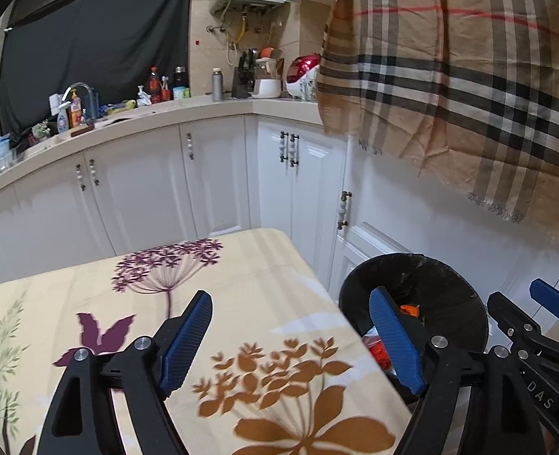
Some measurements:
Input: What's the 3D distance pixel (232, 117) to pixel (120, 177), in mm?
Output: 554
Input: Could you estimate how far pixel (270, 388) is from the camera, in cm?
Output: 17.0
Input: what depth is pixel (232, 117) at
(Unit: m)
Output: 0.973
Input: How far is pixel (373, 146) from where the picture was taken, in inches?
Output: 17.7
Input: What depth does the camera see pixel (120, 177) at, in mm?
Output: 846
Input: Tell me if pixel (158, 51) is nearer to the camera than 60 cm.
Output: No.
